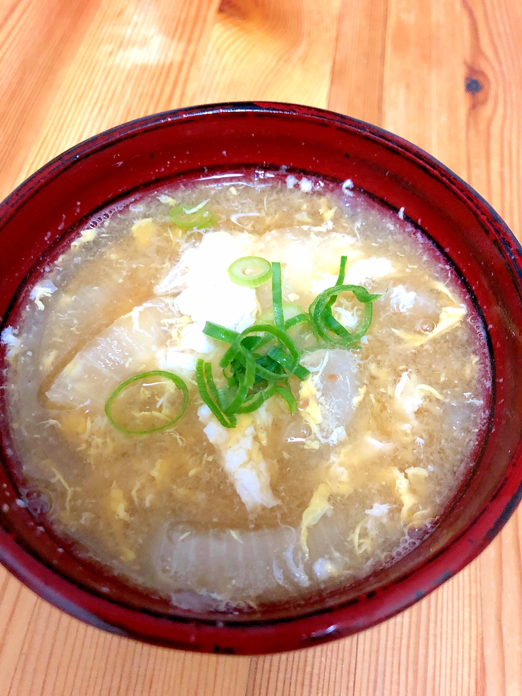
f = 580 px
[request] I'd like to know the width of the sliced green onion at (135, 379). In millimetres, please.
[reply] 13 millimetres
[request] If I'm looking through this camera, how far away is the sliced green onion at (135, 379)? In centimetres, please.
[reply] 12.3 centimetres
